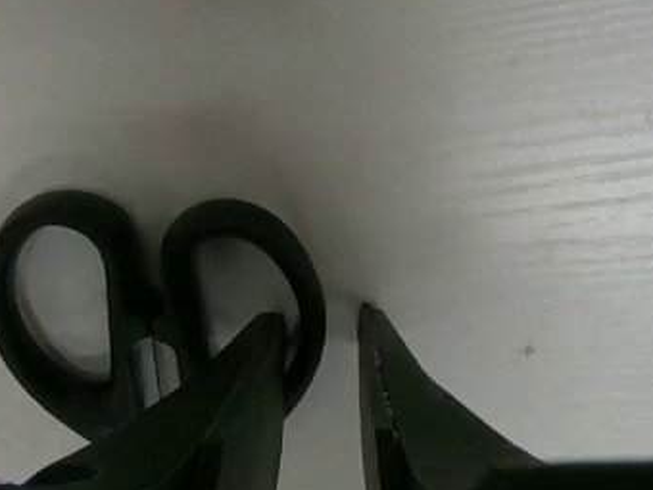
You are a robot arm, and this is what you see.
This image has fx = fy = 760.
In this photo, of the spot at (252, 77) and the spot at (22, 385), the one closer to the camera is the spot at (252, 77).
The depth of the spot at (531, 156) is thirteen centimetres.
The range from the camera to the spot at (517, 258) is fourteen centimetres.
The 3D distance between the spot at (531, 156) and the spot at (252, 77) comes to five centimetres.
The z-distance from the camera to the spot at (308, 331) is fifteen centimetres.
